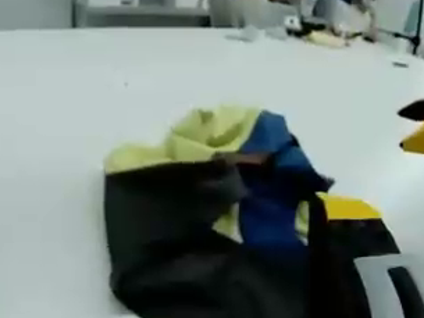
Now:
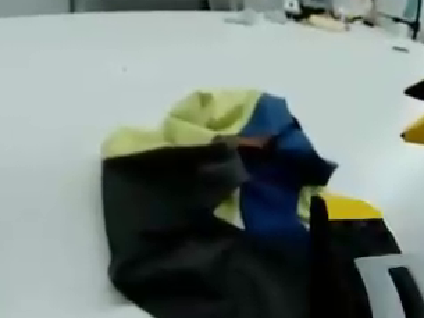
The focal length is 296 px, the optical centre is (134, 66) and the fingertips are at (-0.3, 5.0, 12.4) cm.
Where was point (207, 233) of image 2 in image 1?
[206, 247]
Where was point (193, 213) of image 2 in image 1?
[193, 227]
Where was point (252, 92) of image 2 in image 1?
[251, 110]
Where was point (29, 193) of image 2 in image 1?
[32, 204]
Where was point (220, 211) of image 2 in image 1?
[219, 226]
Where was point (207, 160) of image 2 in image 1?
[207, 176]
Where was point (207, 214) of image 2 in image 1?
[206, 228]
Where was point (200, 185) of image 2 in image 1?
[200, 200]
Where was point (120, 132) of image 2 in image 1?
[123, 148]
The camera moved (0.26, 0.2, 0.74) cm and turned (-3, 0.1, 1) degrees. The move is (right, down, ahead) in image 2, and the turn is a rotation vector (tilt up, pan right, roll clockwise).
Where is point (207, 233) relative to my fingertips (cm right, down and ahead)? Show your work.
In image 1: (206, 247)
Lens distortion: too large to triangulate
Depth ≈ 20.3 cm
Right of the camera ≈ 5.9 cm
Down from the camera ≈ 13.3 cm
Offset = (right, down, depth) − fingertips = (5.9, 13.3, 20.3) − (-0.3, 5.0, 12.4) = (6.2, 8.3, 7.9) cm
Between the fingers? no
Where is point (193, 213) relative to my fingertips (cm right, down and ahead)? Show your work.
In image 1: (193, 227)
Lens distortion: too large to triangulate
Depth ≈ 19.8 cm
Right of the camera ≈ 4.5 cm
Down from the camera ≈ 10.9 cm
Offset = (right, down, depth) − fingertips = (4.5, 10.9, 19.8) − (-0.3, 5.0, 12.4) = (4.8, 5.9, 7.4) cm
Between the fingers? no
